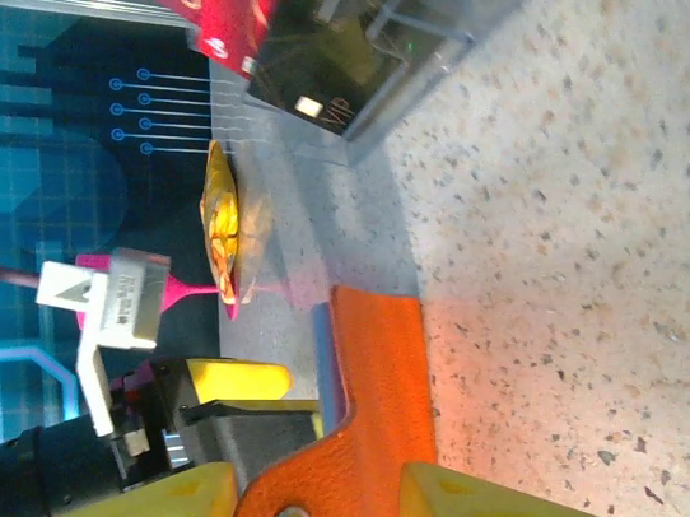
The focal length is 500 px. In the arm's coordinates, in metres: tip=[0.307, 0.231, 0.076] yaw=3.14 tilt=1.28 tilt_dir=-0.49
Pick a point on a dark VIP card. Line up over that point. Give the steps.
Dark VIP card: at (317, 71)
Going straight down, the gripper lands at: (599, 450)
Error right in the image ≈ -0.092 m
Error up in the image ≈ 0.125 m
Image right, in the arm's axes = (cos(yaw), sin(yaw)) = (cos(3.14), sin(3.14)) = (-1.000, 0.002)
Image up, in the arm's axes = (-sin(yaw), cos(yaw)) = (-0.002, -1.000)
Move = error right × image right + error up × image up = -0.092 × (-1.000, 0.002) + 0.125 × (-0.002, -1.000) = (0.092, -0.125) m
Goal = tip + move = (0.307, 0.231) + (0.092, -0.125) = (0.399, 0.106) m
Distance to move = √(0.092² + (-0.125)²) = 0.155 m
Lined up before the move (within 0.02 m)? 0.155 ≥ 0.02, so no
